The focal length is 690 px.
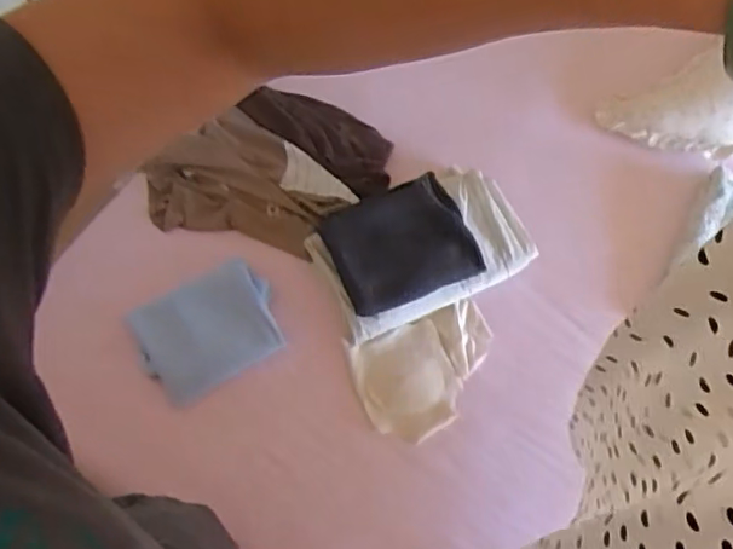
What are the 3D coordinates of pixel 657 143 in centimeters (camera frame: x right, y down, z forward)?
(51.8, -23.4, 122.6)

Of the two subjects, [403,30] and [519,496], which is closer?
[403,30]

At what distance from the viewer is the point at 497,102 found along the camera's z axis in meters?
1.190

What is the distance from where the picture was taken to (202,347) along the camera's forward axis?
3.373ft

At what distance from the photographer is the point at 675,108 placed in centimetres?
122.1

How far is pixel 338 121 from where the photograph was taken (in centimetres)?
122.2

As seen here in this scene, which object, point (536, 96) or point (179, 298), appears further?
point (536, 96)

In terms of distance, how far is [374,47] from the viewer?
0.284 m

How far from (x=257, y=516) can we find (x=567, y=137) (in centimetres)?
81.6

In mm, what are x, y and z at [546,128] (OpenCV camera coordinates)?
(315, -256, 1208)

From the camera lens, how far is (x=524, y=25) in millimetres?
251

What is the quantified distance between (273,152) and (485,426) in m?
0.559

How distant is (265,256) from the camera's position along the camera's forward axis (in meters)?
1.098

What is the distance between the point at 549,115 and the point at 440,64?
0.213 m

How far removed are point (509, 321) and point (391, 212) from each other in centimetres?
26.0

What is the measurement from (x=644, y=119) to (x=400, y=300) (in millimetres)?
576

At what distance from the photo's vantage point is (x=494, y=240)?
3.616 ft

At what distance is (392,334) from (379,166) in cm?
29.9

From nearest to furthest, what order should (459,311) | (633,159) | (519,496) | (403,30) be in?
1. (403,30)
2. (519,496)
3. (459,311)
4. (633,159)

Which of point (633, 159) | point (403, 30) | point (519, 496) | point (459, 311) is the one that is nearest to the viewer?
point (403, 30)

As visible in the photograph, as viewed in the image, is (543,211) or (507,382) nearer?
(507,382)

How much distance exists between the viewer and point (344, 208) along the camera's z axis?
3.621 feet

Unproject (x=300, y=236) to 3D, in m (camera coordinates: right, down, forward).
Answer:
(-0.106, -0.061, 1.112)
